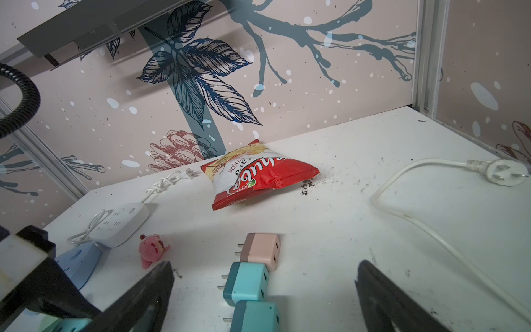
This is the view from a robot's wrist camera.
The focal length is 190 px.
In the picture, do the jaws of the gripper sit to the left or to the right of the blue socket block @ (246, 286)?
Right.

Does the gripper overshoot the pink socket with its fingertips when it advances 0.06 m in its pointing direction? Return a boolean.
False

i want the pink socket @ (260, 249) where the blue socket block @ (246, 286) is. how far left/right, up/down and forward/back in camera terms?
Left by 0.016 m, down by 0.025 m, back by 0.032 m.

